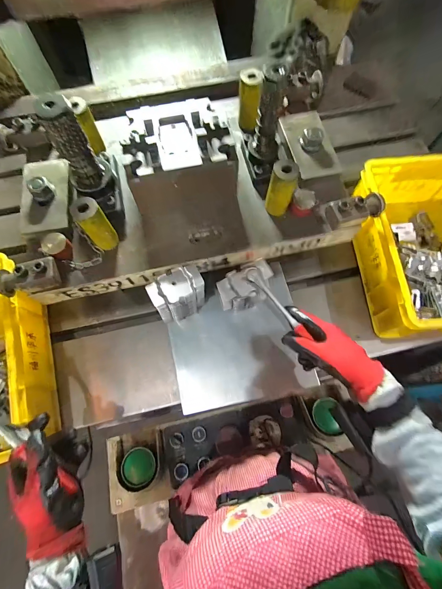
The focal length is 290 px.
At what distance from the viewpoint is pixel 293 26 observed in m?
0.724

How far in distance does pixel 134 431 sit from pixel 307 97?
85.1 centimetres

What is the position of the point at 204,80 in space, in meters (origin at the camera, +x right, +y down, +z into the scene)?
(-0.043, -0.562, 0.763)

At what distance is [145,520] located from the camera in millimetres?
1268

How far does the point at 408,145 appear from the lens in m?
0.741

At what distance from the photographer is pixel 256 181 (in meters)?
0.543

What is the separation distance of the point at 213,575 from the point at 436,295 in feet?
1.770

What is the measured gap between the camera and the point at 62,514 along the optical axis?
0.336 m

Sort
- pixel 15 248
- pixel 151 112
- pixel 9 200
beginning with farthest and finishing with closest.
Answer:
pixel 9 200
pixel 15 248
pixel 151 112

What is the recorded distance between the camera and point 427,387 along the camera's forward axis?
102.1cm

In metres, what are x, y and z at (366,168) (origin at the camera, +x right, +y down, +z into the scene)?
(0.286, -0.248, 0.575)

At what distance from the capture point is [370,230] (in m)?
0.604

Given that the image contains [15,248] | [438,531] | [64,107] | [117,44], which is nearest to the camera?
[438,531]

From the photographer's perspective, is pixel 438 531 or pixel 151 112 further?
pixel 151 112

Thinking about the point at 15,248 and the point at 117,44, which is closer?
the point at 15,248

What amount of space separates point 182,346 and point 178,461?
0.839ft

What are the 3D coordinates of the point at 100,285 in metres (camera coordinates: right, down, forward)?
(-0.211, -0.015, 0.513)

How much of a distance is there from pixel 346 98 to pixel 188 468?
1037 mm

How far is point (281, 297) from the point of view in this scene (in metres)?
0.618

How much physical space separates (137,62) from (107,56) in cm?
9.7

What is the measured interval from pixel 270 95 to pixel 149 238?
29.4 centimetres

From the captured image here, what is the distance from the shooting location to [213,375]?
0.577 metres

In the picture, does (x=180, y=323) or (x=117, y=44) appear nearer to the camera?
(x=180, y=323)
